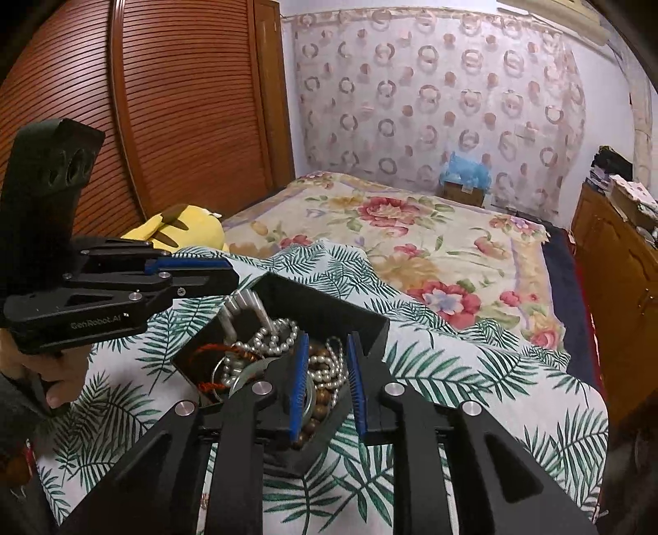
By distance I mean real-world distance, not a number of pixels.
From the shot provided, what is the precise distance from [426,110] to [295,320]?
189.3cm

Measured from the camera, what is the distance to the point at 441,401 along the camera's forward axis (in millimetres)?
181

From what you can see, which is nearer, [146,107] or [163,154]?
[146,107]

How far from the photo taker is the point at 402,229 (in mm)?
950

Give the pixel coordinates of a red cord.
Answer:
(209, 346)

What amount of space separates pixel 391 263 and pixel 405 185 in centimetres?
139.0

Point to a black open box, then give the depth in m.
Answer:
[329, 312], 0.217 m

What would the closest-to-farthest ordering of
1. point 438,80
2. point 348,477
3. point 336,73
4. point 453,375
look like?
point 348,477, point 453,375, point 438,80, point 336,73

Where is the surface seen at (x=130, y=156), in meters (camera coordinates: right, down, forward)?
(-0.673, -0.413, 0.595)

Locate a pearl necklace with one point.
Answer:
(267, 341)

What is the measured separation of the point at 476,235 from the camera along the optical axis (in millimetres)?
899

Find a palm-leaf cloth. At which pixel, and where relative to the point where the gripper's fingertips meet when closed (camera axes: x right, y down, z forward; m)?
(472, 370), offset (0.133, 0.049, 0.066)

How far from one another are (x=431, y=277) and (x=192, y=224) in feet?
2.361

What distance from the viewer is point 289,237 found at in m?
0.927

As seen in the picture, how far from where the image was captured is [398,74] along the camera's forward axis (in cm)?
135.5

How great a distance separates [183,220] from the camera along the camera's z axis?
0.644m

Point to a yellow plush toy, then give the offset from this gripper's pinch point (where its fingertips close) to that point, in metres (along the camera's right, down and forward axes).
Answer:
(185, 224), offset (-0.413, -0.190, 0.511)

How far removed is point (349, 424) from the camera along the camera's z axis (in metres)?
0.176

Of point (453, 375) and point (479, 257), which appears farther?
point (479, 257)

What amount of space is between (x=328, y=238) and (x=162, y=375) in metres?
0.757

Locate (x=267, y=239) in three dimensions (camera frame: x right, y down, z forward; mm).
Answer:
(-217, -137, 896)

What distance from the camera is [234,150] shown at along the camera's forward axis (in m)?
1.016

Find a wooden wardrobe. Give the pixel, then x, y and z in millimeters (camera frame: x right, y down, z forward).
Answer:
(164, 115), at (-602, -597, 644)
